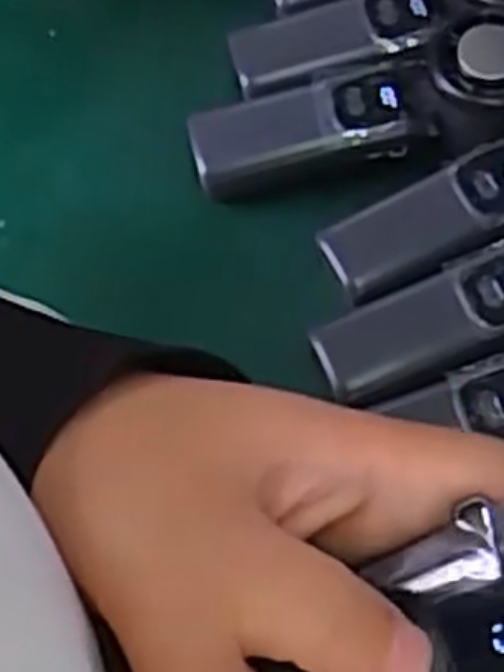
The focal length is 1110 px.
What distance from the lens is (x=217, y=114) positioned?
513 mm

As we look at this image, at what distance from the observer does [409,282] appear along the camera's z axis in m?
0.48

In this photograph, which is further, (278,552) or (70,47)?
(70,47)

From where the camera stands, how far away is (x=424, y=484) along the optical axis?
0.22m

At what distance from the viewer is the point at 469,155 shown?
1.608ft

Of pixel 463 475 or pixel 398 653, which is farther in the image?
pixel 463 475

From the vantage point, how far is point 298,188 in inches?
20.24

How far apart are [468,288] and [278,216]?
9.9cm

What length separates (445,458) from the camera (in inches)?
8.58

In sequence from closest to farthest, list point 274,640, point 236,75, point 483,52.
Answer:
point 274,640, point 483,52, point 236,75

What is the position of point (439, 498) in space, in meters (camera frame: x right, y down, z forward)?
(0.037, 0.032, 0.217)

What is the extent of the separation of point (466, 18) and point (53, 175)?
0.21 metres

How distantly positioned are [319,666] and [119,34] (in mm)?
441

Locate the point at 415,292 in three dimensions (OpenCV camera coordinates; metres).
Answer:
(0.071, -0.019, 0.478)

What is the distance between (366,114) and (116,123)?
4.87 inches

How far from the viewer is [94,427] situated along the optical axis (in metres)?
0.22

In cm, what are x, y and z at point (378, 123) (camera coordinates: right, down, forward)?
(5.7, -9.6, 49.9)

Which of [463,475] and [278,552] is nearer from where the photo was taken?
[278,552]

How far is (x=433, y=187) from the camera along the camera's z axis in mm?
490

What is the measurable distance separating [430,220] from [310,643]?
1.051 feet

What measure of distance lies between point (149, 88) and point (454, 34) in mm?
152

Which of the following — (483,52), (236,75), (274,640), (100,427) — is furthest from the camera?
(236,75)

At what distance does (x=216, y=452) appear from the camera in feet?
0.69
